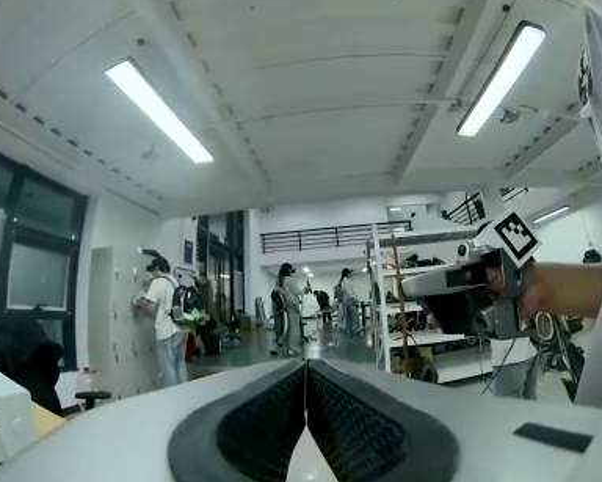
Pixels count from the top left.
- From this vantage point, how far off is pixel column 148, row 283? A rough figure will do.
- ~9 feet
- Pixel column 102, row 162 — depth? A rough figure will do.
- ~8 feet
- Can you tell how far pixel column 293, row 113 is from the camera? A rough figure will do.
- ~7 feet
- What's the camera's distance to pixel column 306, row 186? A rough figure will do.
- ~12 feet
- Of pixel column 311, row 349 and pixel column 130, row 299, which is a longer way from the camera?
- pixel column 311, row 349
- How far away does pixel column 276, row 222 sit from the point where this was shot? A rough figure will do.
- ~18 feet
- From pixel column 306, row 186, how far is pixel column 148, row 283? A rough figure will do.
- ~9 feet
